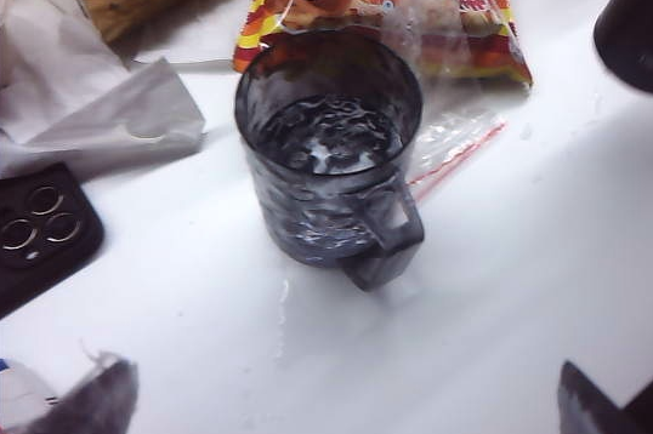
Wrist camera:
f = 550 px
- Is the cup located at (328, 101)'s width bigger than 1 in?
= yes
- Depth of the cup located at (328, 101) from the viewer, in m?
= 0.273
